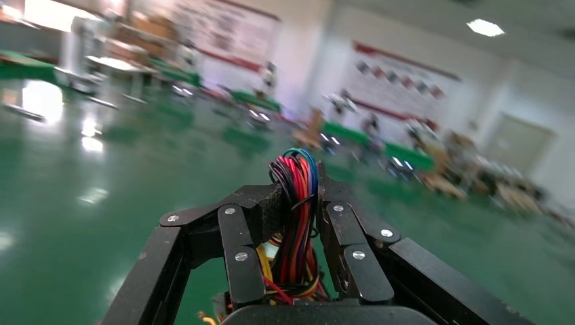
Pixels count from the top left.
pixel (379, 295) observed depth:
74 mm
